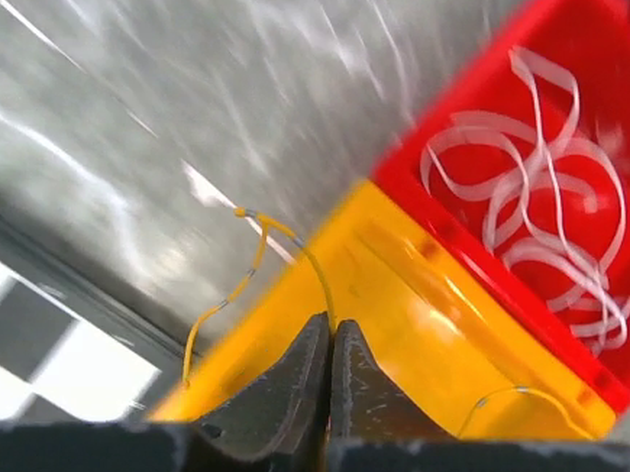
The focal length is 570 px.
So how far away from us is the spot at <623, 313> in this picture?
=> The estimated depth of the spot at <623, 313> from the camera is 0.281 m.
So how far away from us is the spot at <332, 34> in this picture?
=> The estimated depth of the spot at <332, 34> from the camera is 0.279 m.
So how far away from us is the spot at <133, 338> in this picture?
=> The estimated depth of the spot at <133, 338> from the camera is 0.252 m.
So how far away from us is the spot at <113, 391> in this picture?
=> The estimated depth of the spot at <113, 391> from the camera is 0.251 m.
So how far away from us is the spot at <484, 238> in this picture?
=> The estimated depth of the spot at <484, 238> from the camera is 0.283 m.
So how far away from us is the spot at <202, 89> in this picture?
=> The estimated depth of the spot at <202, 89> from the camera is 0.272 m.
